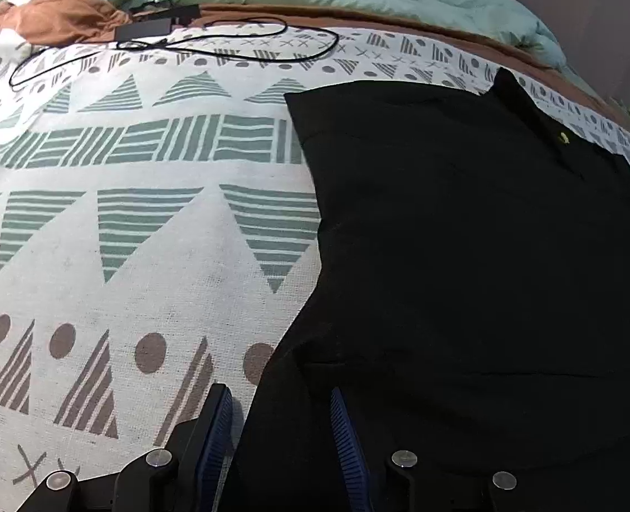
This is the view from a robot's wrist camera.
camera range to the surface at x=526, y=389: 11 centimeters.
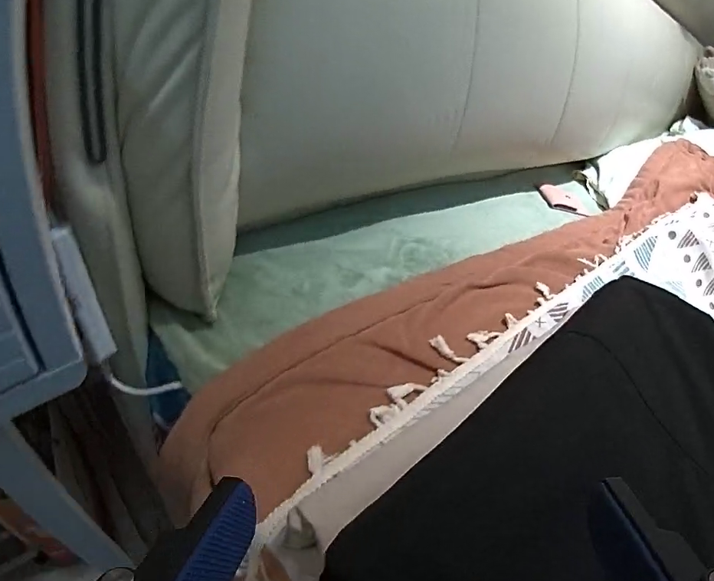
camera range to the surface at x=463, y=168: 54 centimeters.
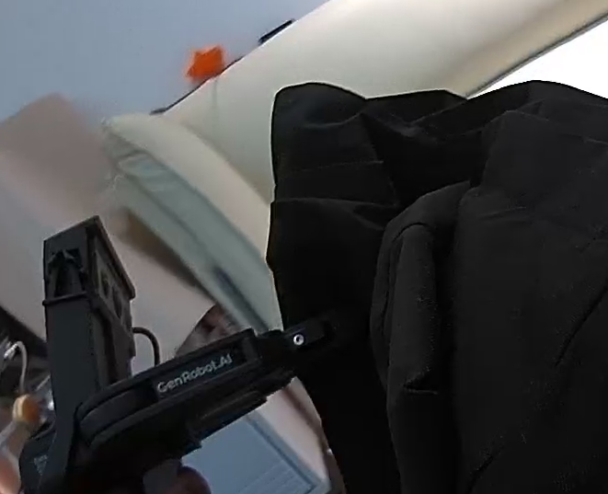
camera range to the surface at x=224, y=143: 87 centimeters.
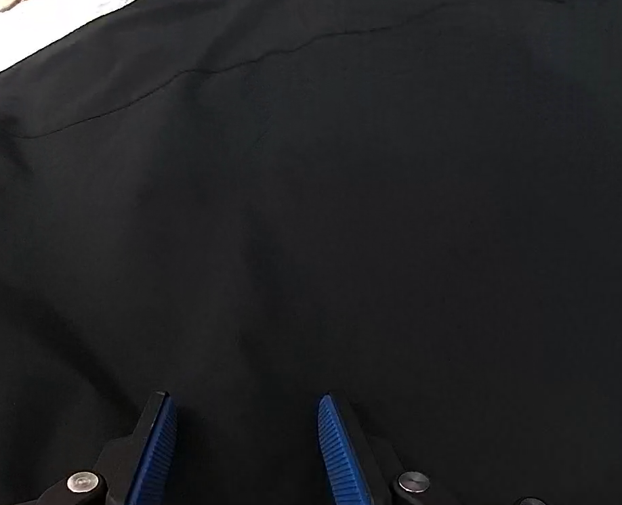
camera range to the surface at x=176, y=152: 18 centimeters.
